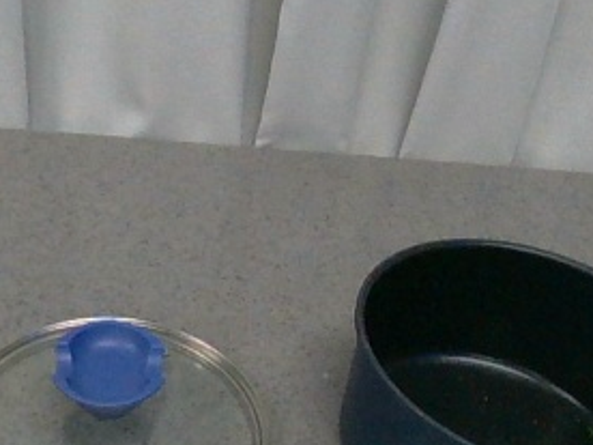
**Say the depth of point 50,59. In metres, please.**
0.700 m.

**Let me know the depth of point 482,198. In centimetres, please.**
73.2 cm.

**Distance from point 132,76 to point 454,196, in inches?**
11.2 in.

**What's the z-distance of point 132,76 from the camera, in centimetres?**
70.8 cm.

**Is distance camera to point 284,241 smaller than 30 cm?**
No.

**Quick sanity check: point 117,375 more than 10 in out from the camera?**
Yes.

